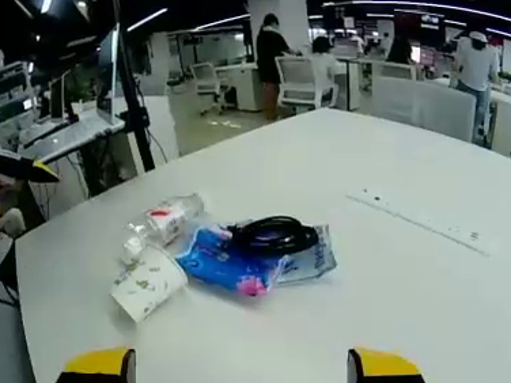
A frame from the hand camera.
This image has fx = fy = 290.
Does the paper cup seen at 148,283 measure wider than 120 mm?
A: No B: Yes
A
To be centred horizontally in the shot, must the paper cup seen at 148,283 move to the right or to the left?
A: right B: left
A
